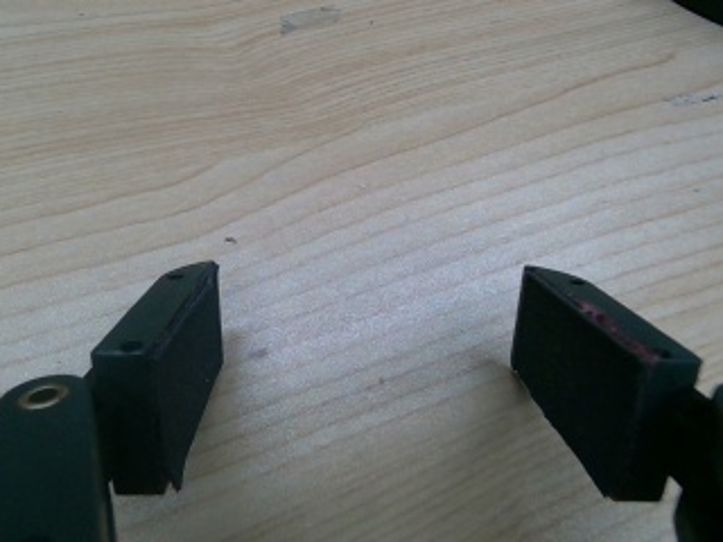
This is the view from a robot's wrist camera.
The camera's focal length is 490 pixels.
Given the spot at x=274, y=48 and the spot at x=39, y=242, return the one closer to the camera.
It's the spot at x=39, y=242.

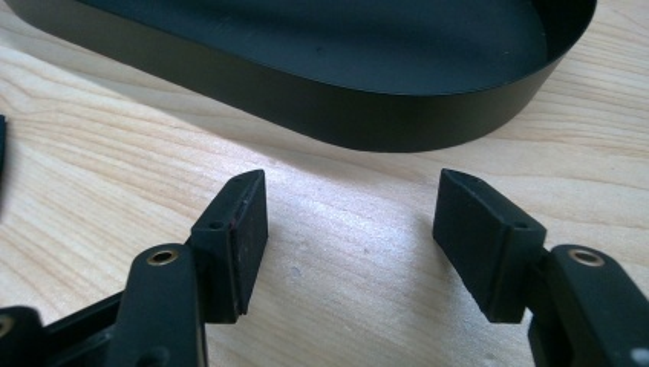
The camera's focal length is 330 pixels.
Given the spot at x=227, y=269 and the spot at x=423, y=188, return the one closer to the camera.
It's the spot at x=227, y=269.

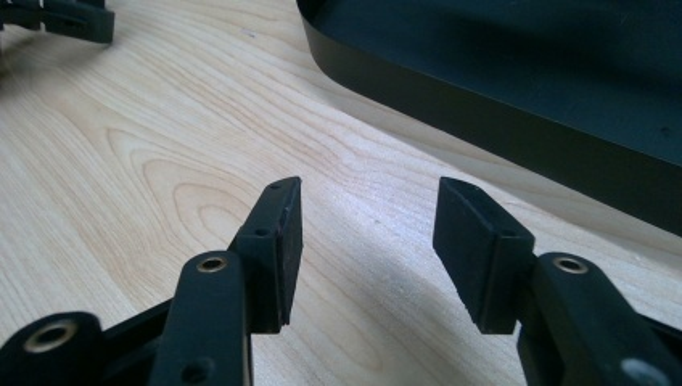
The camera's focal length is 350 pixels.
Given the spot at x=188, y=89 and the spot at x=605, y=84, return the one closer to the camera.
It's the spot at x=605, y=84.

